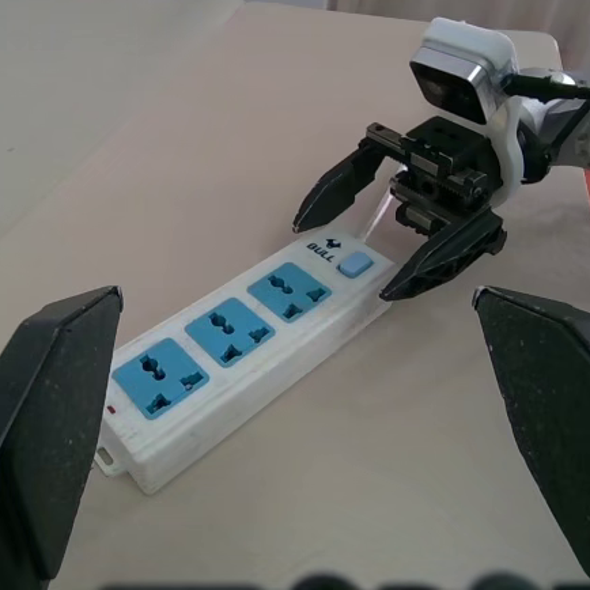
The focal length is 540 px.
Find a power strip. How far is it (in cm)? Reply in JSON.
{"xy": [193, 378], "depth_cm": 25.8}
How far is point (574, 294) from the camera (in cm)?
33.5
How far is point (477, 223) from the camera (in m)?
0.295
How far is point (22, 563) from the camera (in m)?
0.067
